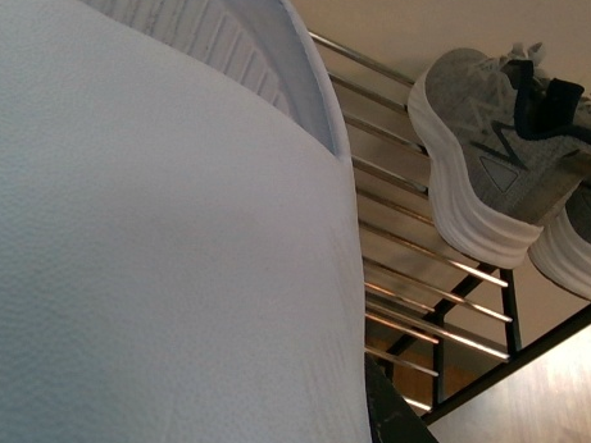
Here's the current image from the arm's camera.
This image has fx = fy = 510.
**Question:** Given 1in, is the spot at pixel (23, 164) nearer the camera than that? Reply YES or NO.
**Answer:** NO

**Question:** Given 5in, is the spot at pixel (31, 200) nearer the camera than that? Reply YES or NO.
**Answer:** YES

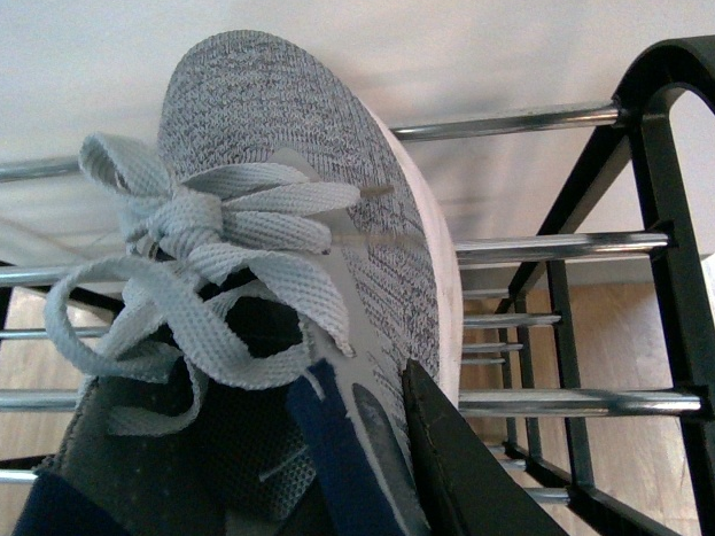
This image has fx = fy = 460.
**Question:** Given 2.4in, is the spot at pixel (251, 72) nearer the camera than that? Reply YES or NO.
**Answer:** NO

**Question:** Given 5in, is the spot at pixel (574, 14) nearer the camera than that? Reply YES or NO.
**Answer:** NO

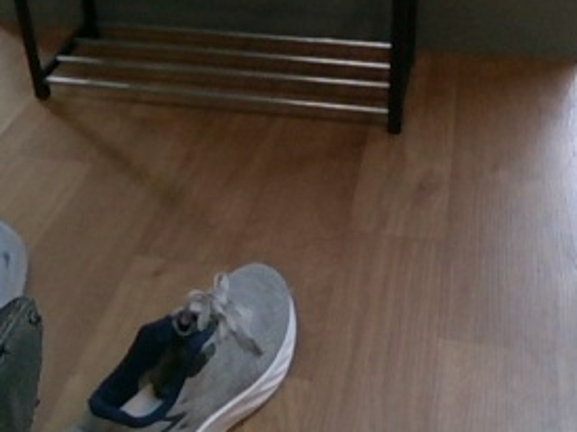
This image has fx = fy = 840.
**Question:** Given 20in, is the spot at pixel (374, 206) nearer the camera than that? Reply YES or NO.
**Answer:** NO

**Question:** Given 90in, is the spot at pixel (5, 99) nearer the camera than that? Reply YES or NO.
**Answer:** YES

